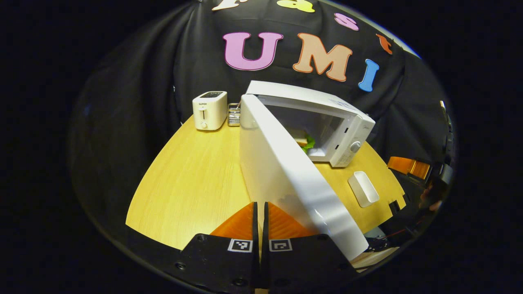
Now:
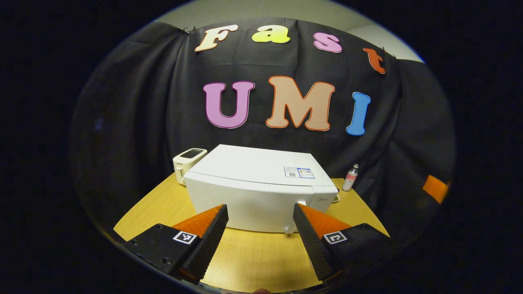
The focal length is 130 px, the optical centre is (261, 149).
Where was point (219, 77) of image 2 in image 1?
[242, 28]
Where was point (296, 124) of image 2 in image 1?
[319, 71]
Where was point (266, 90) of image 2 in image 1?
[293, 42]
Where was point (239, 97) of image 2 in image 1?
[266, 44]
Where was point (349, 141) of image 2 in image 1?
[359, 95]
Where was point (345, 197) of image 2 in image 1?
hidden
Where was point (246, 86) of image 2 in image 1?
[274, 36]
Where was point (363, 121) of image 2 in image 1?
[371, 81]
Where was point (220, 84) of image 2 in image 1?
[244, 33]
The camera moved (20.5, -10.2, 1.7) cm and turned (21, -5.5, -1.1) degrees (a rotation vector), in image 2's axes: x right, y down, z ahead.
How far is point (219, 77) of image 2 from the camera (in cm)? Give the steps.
In image 1: (242, 28)
Lens distortion: too large to triangulate
Estimated depth ≈ 62.3 cm
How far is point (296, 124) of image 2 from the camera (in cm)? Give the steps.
In image 1: (319, 71)
Lens distortion: too large to triangulate
Estimated depth ≈ 64.3 cm
